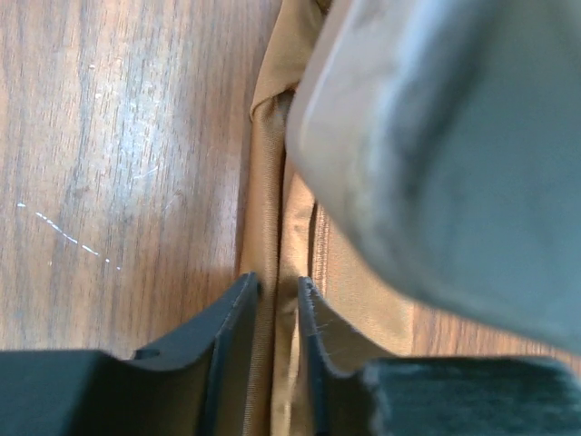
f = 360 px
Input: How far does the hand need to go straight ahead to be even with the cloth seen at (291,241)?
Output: 0.8 inches
